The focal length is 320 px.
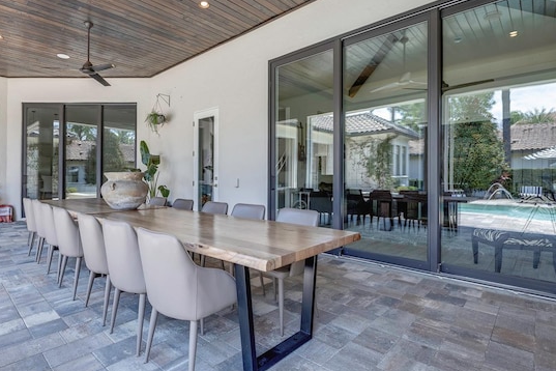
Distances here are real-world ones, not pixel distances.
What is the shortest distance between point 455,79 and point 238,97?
3.02 metres

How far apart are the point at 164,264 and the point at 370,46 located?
12.1ft

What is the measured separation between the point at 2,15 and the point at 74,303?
431 centimetres

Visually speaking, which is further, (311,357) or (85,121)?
(85,121)

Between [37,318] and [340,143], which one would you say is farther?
[340,143]

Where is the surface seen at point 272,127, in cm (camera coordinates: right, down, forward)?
(-9, -85, 467)

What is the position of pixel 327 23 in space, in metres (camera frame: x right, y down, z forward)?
(0.62, -2.07, 4.07)

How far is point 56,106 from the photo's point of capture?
704 cm

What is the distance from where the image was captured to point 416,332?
222cm

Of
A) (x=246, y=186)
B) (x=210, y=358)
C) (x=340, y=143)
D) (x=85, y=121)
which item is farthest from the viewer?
(x=85, y=121)

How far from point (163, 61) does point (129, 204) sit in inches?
158

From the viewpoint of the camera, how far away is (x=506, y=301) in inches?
110

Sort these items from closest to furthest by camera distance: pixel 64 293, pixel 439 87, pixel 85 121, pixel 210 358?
pixel 210 358 < pixel 64 293 < pixel 439 87 < pixel 85 121

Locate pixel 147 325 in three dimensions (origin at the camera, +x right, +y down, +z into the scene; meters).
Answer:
(-0.94, 1.01, 2.23)

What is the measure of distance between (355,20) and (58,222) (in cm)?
386

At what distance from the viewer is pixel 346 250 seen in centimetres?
409

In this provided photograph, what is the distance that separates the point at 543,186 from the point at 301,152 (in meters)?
2.64

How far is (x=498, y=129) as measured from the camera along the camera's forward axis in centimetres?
358

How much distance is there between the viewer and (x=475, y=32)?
3669 millimetres

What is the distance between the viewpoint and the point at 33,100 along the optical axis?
696cm

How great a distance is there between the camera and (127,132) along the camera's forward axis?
7315 mm

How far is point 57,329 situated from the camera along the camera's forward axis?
2.14 m

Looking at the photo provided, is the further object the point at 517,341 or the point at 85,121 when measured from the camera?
the point at 85,121
